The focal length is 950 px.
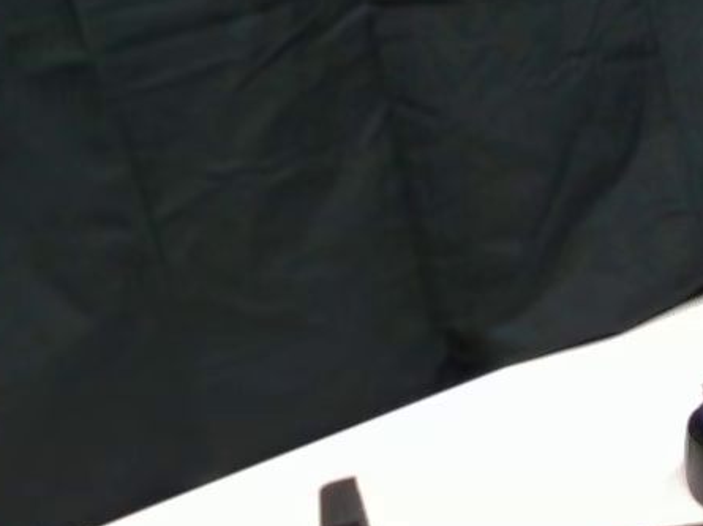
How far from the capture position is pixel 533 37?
59.2 cm

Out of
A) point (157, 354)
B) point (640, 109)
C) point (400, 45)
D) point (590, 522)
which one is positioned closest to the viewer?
point (590, 522)

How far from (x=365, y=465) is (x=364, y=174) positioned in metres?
0.176

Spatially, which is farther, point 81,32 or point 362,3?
point 362,3

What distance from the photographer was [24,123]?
0.495 meters

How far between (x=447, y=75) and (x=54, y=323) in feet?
0.908

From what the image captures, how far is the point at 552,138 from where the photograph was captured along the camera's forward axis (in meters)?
0.608

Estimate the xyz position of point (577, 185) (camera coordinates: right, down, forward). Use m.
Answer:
(0.145, -0.050, 0.619)

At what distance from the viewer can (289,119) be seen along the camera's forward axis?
0.555m

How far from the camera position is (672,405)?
0.511 metres

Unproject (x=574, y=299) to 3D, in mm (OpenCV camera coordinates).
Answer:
(146, 24, 631)

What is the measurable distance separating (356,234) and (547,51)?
163mm

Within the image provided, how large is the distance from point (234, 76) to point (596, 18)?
0.762 feet

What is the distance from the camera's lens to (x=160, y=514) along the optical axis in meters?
0.553

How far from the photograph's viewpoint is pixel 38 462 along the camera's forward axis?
1.750ft

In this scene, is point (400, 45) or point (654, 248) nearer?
point (400, 45)

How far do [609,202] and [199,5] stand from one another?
11.45 inches

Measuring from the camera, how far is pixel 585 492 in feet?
1.462

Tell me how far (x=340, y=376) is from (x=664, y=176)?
249mm

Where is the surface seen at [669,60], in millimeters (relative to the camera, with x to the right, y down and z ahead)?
(203, -129, 623)

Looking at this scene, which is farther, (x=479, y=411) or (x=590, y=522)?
(x=479, y=411)

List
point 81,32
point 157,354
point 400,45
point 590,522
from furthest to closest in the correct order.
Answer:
point 400,45
point 157,354
point 81,32
point 590,522

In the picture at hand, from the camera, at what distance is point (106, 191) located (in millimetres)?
514
